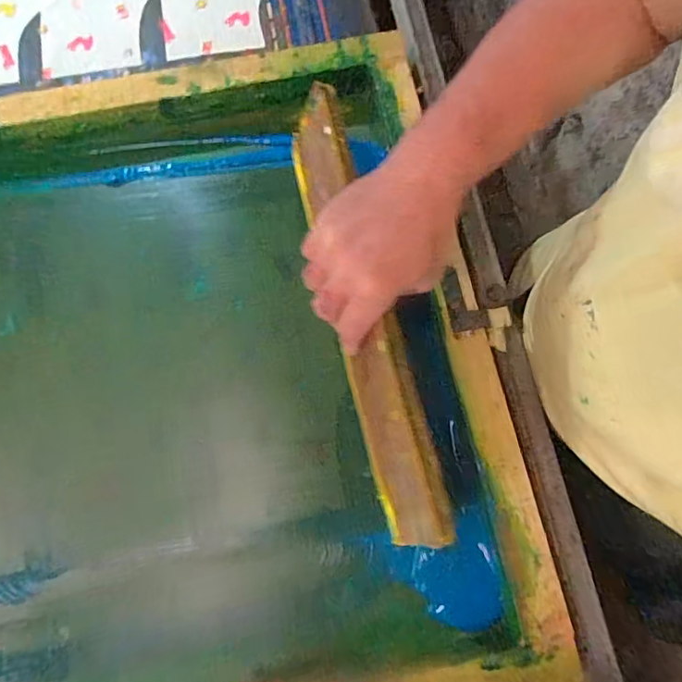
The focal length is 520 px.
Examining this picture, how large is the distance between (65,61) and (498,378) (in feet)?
1.953

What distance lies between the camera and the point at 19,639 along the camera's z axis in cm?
46.2

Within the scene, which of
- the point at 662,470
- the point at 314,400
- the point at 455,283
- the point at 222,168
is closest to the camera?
the point at 662,470

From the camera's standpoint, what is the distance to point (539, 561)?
1.365 feet

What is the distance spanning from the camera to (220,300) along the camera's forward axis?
519 millimetres

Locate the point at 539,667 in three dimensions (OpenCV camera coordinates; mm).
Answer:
(150, 244, 400)

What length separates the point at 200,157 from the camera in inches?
21.98

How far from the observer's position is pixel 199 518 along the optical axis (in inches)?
18.70

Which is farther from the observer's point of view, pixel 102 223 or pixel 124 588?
pixel 102 223

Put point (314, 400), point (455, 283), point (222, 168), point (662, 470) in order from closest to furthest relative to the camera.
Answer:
point (662, 470)
point (455, 283)
point (314, 400)
point (222, 168)

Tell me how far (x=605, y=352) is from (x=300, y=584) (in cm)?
31.1

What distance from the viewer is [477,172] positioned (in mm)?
370

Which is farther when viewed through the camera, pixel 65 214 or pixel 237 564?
pixel 65 214

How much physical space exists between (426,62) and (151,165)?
320 millimetres

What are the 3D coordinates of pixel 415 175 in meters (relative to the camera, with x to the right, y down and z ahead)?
(0.054, -0.119, 0.363)

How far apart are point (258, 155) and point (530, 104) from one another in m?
0.301

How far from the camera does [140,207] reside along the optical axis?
54.7 centimetres

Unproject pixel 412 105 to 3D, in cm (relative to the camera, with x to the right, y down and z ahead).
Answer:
(7.5, -24.9, 52.9)

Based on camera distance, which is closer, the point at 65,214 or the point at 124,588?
the point at 124,588

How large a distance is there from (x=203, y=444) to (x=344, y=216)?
0.254 m

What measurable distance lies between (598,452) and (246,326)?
329mm

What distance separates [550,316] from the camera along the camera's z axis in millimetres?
438

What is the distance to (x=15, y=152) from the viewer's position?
54.7 cm
